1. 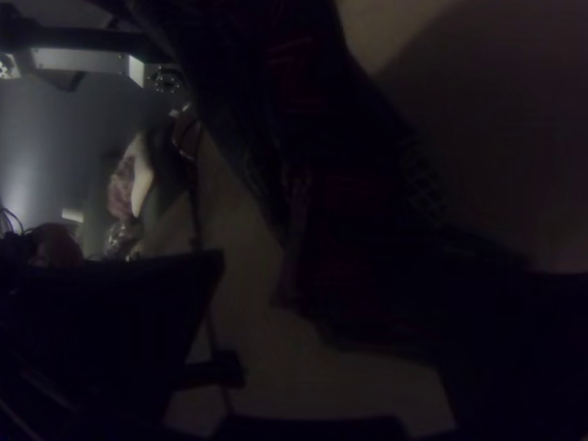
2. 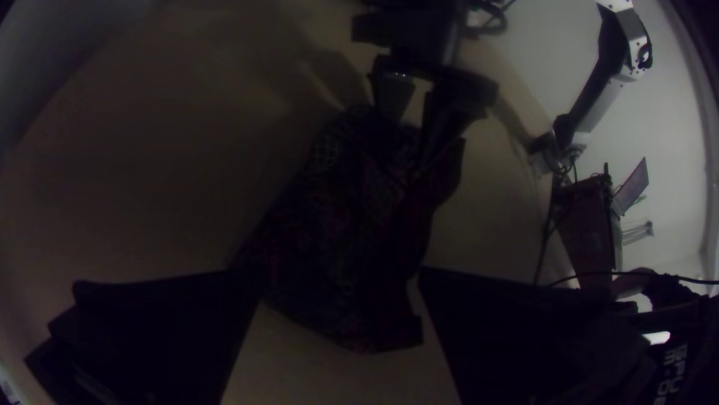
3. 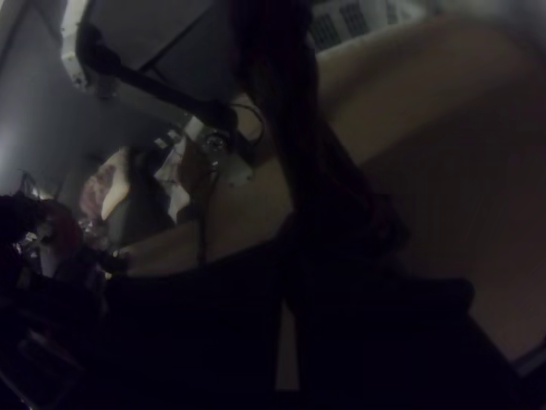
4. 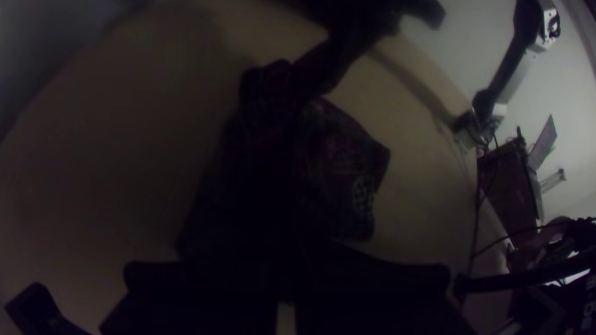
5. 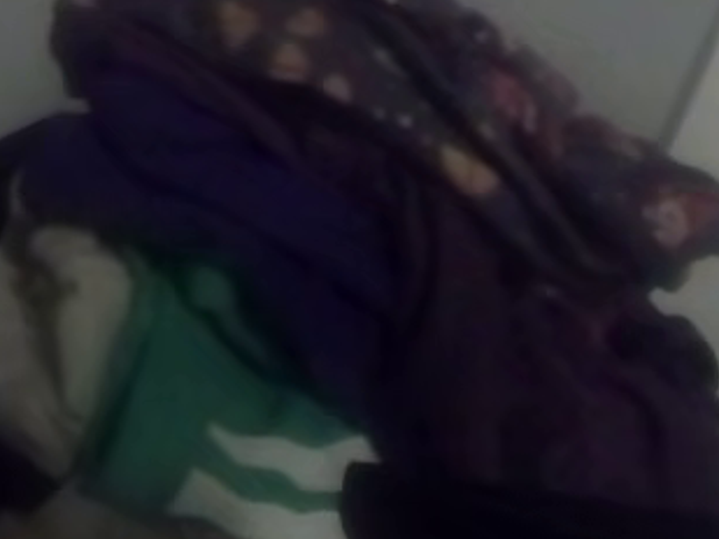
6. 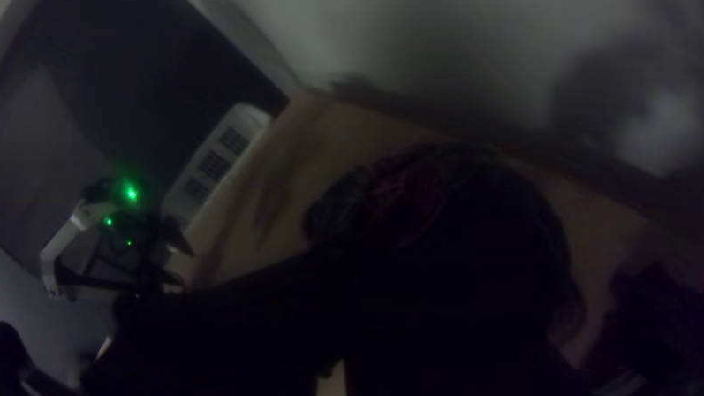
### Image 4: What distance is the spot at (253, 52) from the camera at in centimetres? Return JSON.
{"result_cm": 30.9}

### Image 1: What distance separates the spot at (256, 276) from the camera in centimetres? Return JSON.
{"result_cm": 26.9}

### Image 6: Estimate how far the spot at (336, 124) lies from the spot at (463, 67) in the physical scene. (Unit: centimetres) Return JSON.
{"result_cm": 33.5}

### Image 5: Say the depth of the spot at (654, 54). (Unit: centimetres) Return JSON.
{"result_cm": 77.8}

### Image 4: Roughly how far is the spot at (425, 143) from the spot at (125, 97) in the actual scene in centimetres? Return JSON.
{"result_cm": 47.6}

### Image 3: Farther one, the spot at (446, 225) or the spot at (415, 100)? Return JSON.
{"result": "spot at (415, 100)"}

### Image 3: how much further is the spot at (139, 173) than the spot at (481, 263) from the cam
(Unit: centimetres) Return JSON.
{"result_cm": 168.1}

